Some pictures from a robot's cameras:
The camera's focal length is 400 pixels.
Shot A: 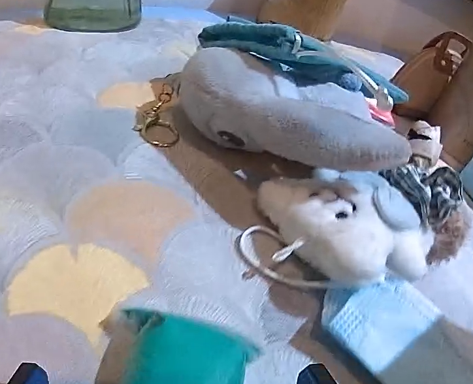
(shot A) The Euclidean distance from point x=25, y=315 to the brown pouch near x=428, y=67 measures 38.0 centimeters.
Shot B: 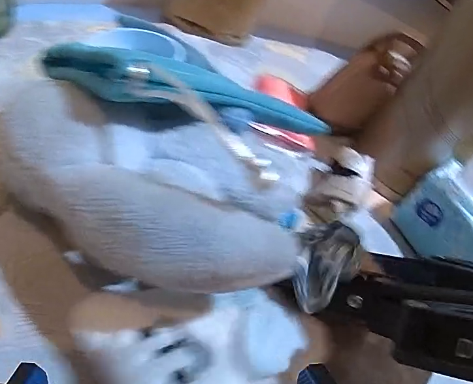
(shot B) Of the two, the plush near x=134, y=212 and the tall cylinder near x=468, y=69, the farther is the tall cylinder.
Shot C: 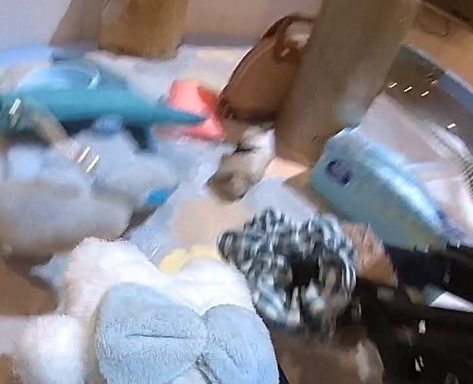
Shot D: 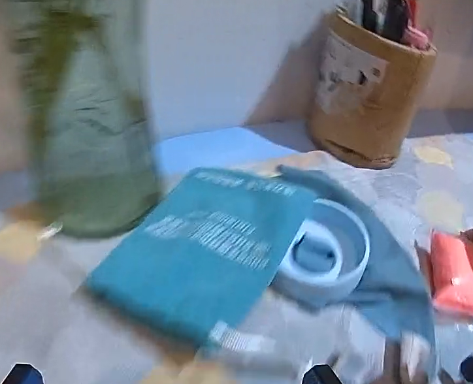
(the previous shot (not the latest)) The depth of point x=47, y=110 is 17.2 centimeters.
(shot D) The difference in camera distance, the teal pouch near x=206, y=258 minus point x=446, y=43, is -20.8 centimeters.
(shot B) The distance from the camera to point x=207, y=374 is 14.4 centimeters.
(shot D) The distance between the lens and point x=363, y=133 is 32.8 centimeters.
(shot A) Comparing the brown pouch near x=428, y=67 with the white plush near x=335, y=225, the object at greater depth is the brown pouch.
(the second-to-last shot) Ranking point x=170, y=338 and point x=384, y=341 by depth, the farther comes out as point x=384, y=341.
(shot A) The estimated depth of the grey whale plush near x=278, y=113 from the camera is 18.2 centimeters.
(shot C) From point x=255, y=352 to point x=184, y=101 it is 24.8 centimeters.
